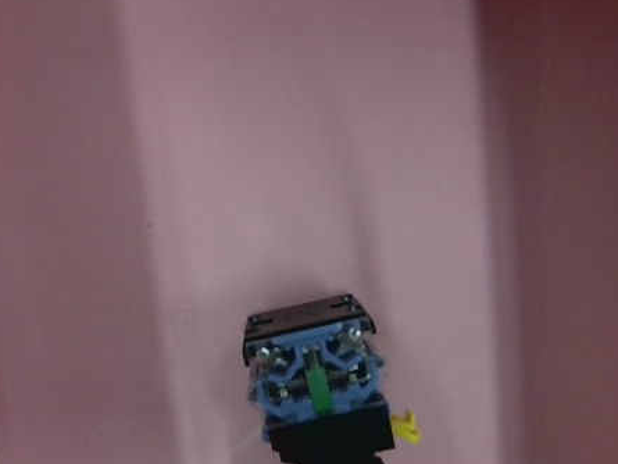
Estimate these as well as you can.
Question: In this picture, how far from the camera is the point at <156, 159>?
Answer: 18.1 cm

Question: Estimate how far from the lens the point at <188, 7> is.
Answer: 17.8 cm

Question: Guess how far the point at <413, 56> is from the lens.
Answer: 18.5 cm

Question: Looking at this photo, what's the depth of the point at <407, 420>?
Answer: 17.6 cm

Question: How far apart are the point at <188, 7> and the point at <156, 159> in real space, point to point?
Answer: 4.2 cm

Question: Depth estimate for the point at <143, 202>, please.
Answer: 18.2 cm

